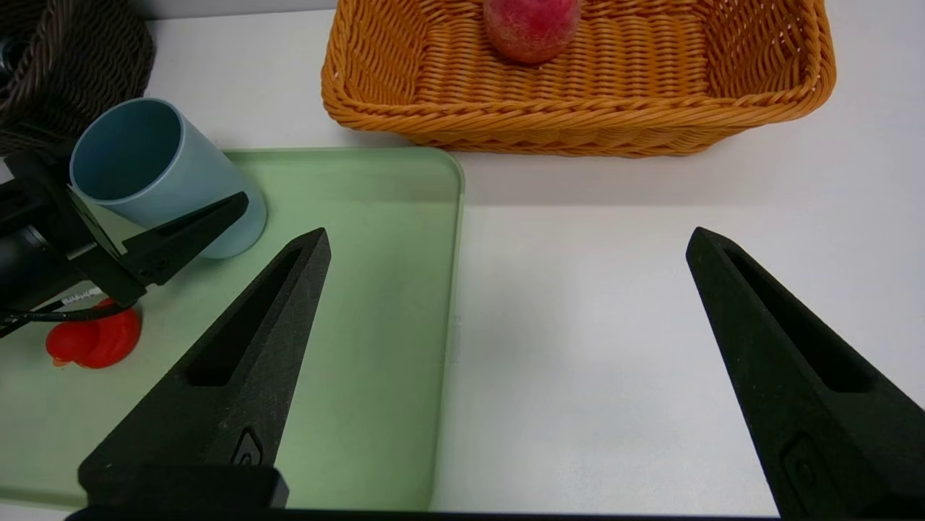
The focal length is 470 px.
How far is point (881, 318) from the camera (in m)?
0.285
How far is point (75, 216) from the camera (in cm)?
23.5
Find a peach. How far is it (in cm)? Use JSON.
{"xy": [530, 26], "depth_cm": 32.3}
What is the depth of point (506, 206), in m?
0.348
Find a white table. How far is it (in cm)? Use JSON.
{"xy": [615, 325], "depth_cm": 30.6}
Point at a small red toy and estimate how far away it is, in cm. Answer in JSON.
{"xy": [95, 339], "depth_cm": 31.8}
